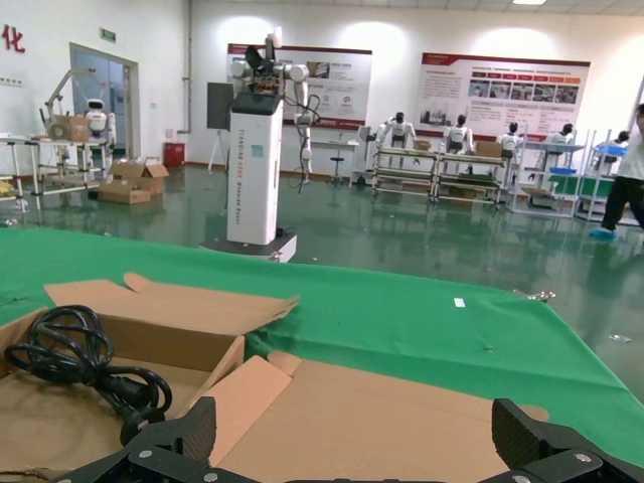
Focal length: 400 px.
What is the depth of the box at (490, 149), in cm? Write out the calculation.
Physical span ≈ 37.9 cm
Opposite edges: (476, 148), (501, 150)
Span in pixels = √((501 − 476)² + (150 − 148)²) = 25 px
Distance from the camera = focal length × physical span / span in pixels = 400 × 37.9 / 25 = 606.4 cm
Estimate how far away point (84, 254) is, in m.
0.791
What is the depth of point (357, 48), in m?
6.455
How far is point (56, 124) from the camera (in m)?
4.233
